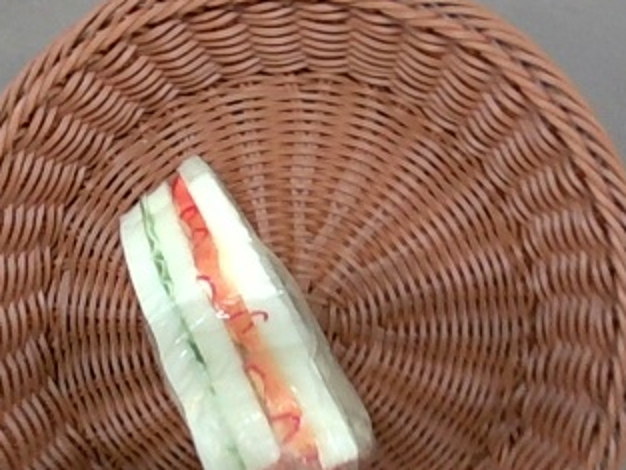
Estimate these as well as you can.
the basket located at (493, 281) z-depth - 35 cm
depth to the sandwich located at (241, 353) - 26 cm
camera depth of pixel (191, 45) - 32 cm
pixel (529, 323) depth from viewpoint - 35 cm
